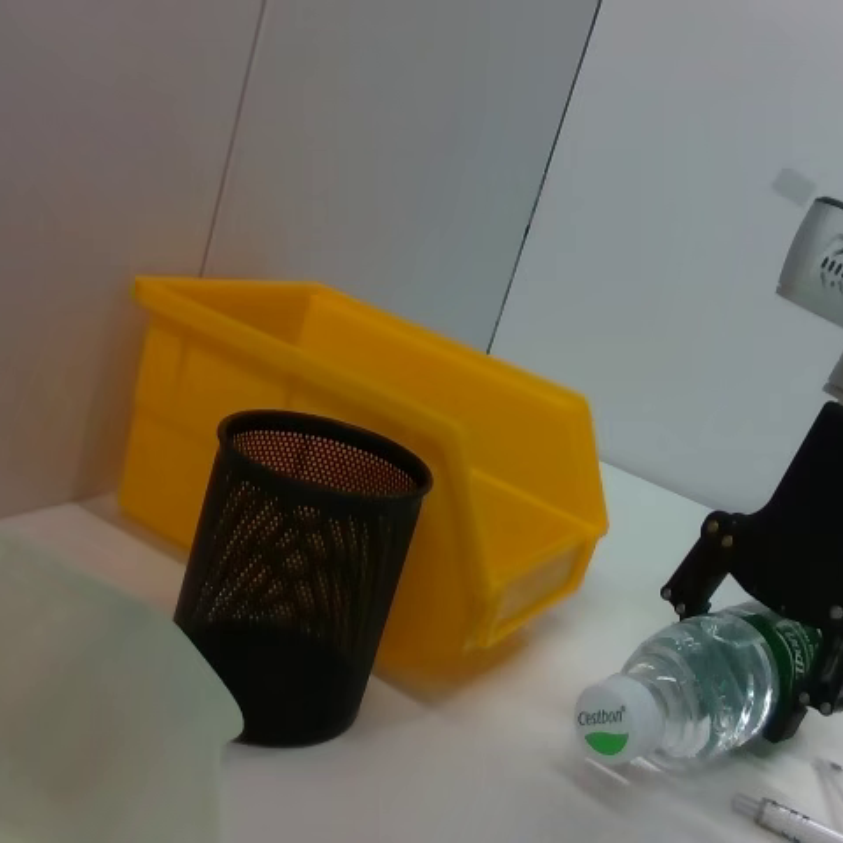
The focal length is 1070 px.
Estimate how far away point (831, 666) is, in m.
0.484
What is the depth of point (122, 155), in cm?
47.4
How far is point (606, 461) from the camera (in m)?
0.914
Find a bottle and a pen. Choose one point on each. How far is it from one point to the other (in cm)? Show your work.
Bottle: at (706, 680), depth ≈ 44.6 cm
Pen: at (777, 817), depth ≈ 44.1 cm
Gap in the image plane ≈ 6.1 cm
Depth gap = 44.6 - 44.1 = 0.5 cm
Total distance = sqrt(gap in the image plane^2 + depth gap^2) = sqrt(6.1^2 + 0.5^2) = 6.1 cm
